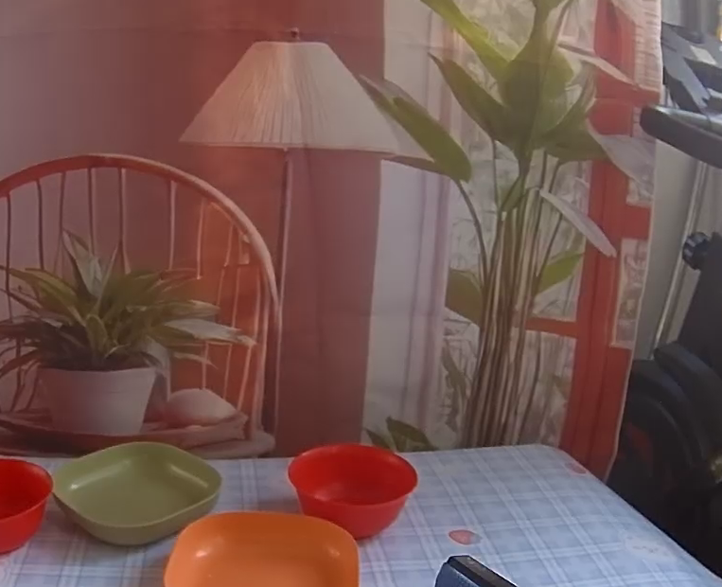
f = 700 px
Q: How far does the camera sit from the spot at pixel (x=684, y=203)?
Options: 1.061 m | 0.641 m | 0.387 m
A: 1.061 m
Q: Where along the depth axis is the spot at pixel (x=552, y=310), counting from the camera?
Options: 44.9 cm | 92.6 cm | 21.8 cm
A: 92.6 cm
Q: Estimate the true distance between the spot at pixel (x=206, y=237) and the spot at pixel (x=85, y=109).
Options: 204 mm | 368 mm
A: 204 mm
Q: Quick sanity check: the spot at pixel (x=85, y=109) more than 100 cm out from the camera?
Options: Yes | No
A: No
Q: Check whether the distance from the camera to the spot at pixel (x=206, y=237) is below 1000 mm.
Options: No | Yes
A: Yes
